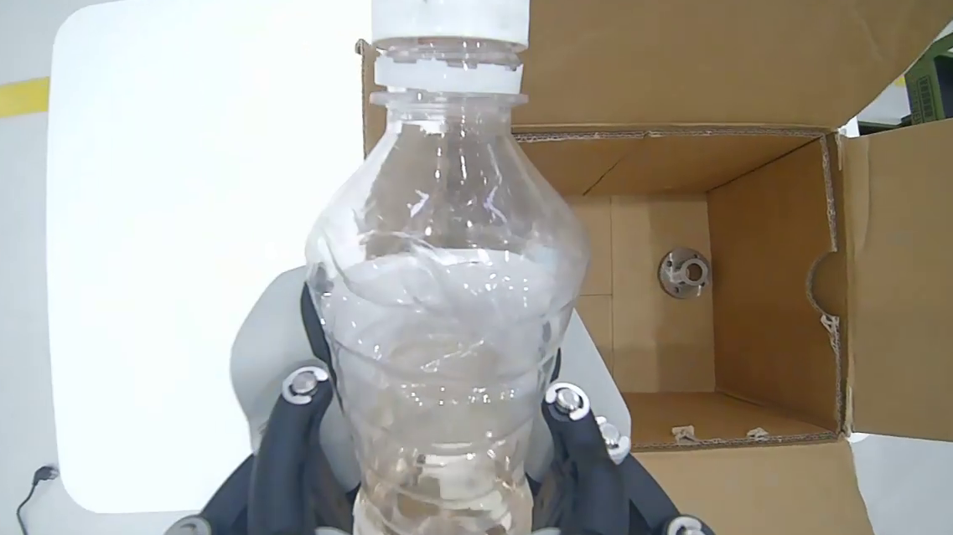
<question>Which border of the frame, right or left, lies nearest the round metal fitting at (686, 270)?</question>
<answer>right</answer>
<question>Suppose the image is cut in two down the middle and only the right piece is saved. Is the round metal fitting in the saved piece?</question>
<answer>yes</answer>
